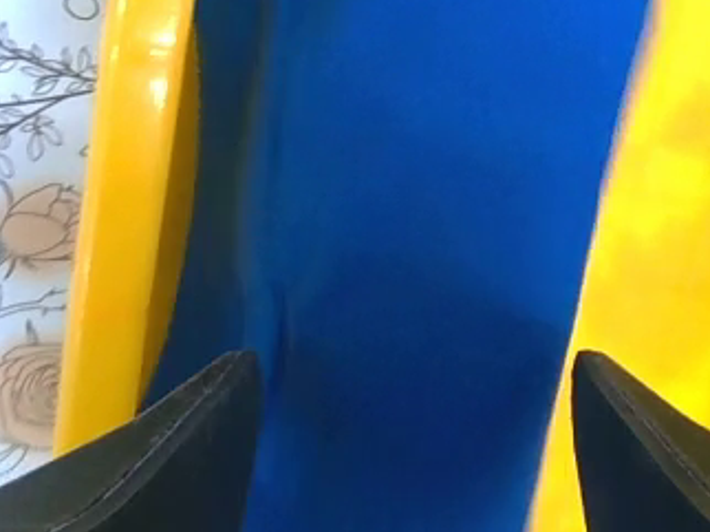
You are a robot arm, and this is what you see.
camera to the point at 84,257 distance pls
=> about 0.144 meters
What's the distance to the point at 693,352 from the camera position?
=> about 0.264 meters
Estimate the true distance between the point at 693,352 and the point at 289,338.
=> about 0.171 meters
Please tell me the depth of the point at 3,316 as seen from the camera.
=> about 0.196 meters
